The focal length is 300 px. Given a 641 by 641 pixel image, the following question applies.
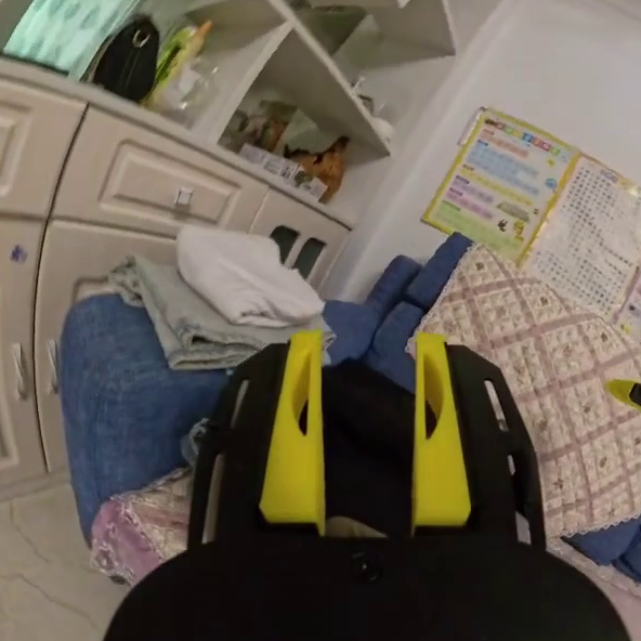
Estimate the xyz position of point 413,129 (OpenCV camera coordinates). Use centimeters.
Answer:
(51.9, -116.7, 158.5)

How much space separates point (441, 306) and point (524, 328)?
341 mm

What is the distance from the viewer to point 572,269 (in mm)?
1256

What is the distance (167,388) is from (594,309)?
1.853 meters

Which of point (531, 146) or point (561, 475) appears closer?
point (561, 475)

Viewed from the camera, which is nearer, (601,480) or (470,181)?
(601,480)

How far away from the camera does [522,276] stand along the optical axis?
42.61 inches

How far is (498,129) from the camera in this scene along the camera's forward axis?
145.3cm

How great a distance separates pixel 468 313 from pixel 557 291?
42.9 cm

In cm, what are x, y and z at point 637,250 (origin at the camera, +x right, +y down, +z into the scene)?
(168.2, -41.5, 103.8)

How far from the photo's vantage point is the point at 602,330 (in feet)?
2.876

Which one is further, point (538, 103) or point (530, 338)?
point (538, 103)

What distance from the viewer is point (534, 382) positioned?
90.3 cm

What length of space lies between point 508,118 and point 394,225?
1.032 m

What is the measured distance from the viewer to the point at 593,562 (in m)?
0.626

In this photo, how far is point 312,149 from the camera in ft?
5.693

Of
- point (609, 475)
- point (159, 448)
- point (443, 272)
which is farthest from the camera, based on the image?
point (443, 272)

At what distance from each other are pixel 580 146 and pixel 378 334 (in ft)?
5.462

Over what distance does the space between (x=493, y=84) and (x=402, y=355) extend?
6.264 feet

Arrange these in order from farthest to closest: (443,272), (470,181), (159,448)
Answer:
(470,181) → (443,272) → (159,448)

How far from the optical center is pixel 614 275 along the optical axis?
44.13 inches

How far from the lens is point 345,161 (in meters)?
1.831

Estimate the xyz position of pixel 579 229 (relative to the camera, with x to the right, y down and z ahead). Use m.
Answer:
(1.383, -0.527, 1.224)
